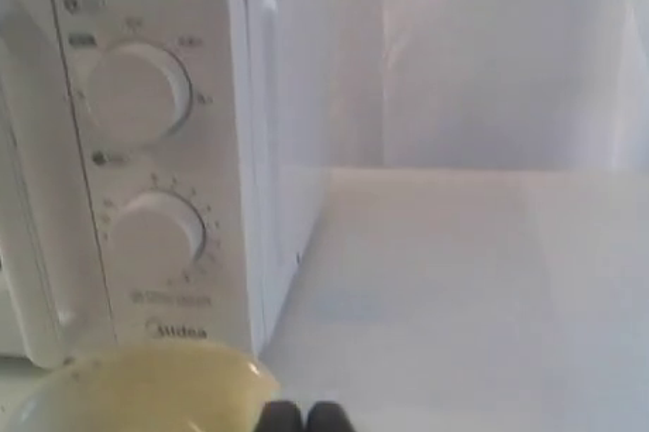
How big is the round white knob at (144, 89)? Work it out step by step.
Real size ≈ 4.9 cm
Opposite edges: (92, 116), (184, 70)
Size in the image = √((184 − 92)² + (116 − 70)²) = 103 px
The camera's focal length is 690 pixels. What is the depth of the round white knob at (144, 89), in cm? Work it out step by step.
Distance = focal length × real size / size in the image = 690 × 4.9 / 103 = 32.8 cm
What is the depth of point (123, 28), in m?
0.308
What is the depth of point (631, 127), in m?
0.728
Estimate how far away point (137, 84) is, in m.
0.312
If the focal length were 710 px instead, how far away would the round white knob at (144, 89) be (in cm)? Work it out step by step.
Distance = focal length × real size / size in the image = 710 × 4.9 / 103 = 33.8 cm
